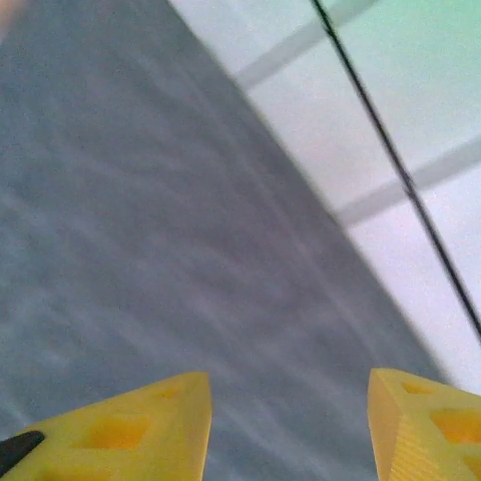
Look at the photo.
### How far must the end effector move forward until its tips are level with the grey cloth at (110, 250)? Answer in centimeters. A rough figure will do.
Roughly 17 cm ahead of the tips.

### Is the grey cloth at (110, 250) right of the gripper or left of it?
Left, as far as I can tell.

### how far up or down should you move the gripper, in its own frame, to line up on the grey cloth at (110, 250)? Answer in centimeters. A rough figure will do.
Go 5 cm down.

